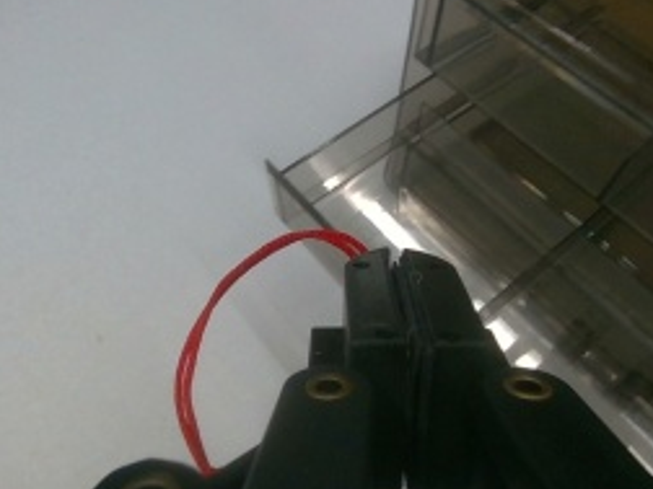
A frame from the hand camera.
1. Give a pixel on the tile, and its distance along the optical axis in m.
I can't see the tile here.
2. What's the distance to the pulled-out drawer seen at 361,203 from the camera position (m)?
0.253 metres
